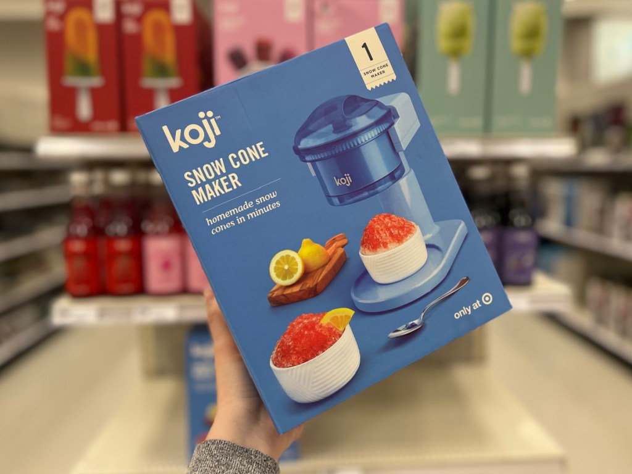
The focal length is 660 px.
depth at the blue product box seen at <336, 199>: 0.621 metres
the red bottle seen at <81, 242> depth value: 1.053 metres
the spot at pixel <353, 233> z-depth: 0.623 metres
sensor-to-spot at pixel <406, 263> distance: 0.628 metres
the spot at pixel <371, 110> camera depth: 0.617 metres
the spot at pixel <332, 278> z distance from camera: 0.622 metres
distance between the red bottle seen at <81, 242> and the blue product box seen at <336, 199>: 0.585 metres
